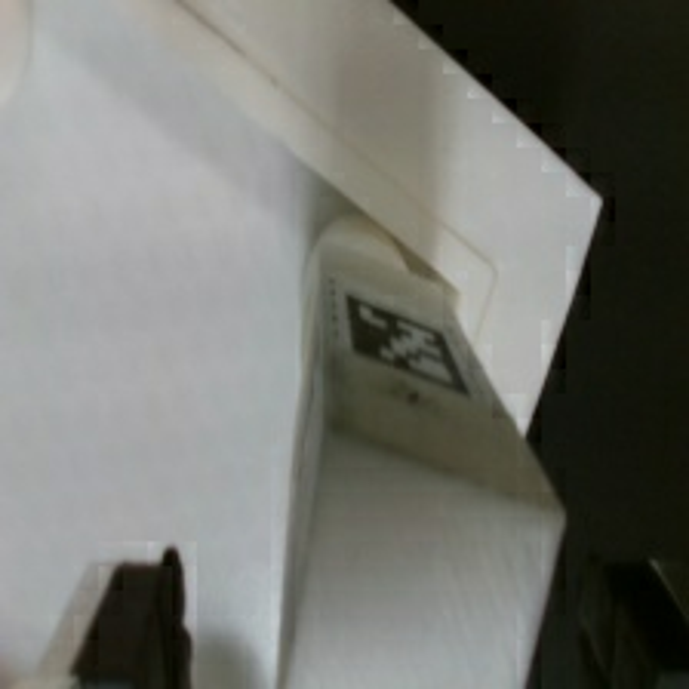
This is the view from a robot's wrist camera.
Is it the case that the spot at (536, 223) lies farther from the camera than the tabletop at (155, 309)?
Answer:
no
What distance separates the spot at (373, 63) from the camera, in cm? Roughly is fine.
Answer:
11cm
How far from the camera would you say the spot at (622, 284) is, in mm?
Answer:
158mm
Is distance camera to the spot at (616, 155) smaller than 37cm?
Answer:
yes
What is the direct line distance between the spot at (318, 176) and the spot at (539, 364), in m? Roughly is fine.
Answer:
0.07m
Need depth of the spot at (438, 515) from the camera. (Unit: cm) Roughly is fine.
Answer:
6cm
